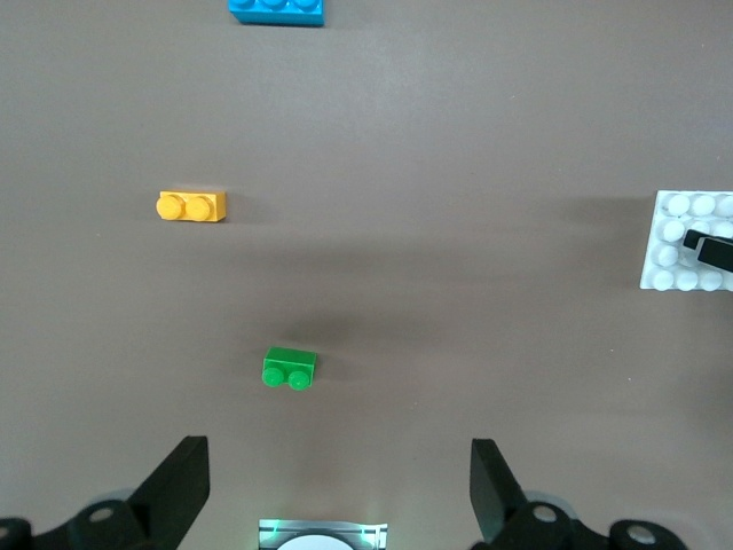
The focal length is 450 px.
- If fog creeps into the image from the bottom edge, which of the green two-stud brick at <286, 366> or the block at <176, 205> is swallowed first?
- the green two-stud brick
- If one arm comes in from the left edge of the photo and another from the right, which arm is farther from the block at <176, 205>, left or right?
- right
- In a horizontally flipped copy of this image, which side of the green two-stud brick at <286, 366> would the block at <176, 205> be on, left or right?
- right
